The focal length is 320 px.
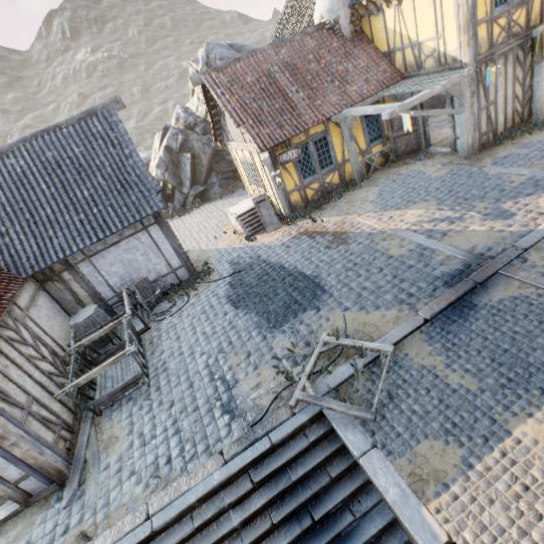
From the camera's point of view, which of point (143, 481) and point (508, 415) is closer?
point (508, 415)

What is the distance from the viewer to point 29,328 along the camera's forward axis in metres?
7.99

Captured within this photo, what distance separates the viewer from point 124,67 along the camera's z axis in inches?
2907

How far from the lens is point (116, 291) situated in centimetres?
1085

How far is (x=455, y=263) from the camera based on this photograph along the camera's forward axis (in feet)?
24.3

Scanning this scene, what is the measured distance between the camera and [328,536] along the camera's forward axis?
5.03 metres

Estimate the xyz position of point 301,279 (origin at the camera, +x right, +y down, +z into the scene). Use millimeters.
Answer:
(856, 212, 9207)

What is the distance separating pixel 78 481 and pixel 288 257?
297 inches

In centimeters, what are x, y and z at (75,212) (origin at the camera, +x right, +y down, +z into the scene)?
(-573, -173, 932)

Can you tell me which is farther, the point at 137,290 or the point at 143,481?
the point at 137,290

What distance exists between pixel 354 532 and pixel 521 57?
14521 millimetres

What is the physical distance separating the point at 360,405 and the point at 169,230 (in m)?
8.13

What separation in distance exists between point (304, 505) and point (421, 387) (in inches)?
109

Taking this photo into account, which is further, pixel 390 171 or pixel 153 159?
pixel 153 159

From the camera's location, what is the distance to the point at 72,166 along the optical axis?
9597 millimetres

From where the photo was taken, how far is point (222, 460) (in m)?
5.62

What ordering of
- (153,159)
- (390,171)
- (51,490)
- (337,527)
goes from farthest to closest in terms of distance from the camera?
(153,159), (390,171), (51,490), (337,527)

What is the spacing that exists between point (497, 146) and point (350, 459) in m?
11.8

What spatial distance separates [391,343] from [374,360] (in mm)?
482

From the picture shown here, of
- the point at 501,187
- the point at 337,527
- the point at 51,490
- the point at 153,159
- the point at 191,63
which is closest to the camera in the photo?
the point at 337,527

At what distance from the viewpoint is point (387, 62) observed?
12.3 meters

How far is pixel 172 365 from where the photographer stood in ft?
27.1

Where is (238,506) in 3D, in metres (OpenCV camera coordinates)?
(-0.55, 3.86, 5.32)
